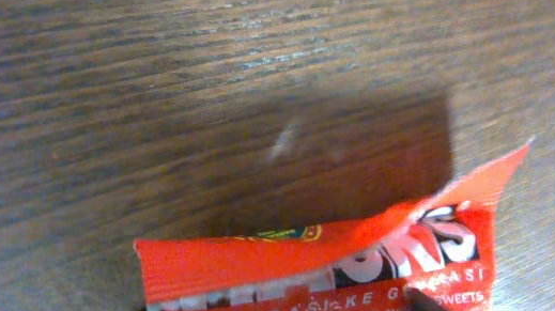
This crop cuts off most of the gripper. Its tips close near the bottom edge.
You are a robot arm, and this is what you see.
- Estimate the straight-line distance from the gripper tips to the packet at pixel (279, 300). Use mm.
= 19
